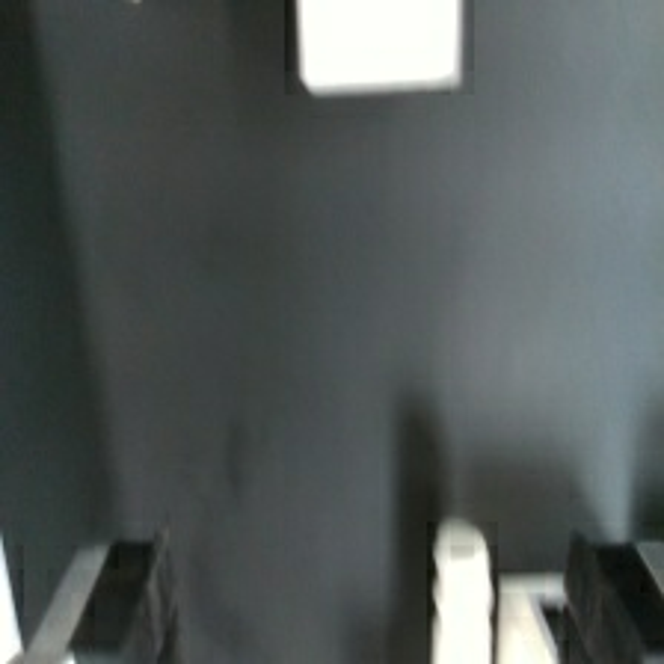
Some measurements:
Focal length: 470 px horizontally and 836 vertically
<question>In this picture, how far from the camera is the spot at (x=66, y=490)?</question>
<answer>approx. 13.7 cm</answer>
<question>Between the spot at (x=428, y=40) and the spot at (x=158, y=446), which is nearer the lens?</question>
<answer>the spot at (x=428, y=40)</answer>
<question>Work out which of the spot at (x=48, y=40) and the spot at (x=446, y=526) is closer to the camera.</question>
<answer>the spot at (x=48, y=40)</answer>
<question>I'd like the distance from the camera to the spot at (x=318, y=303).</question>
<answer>approx. 13.0 cm</answer>
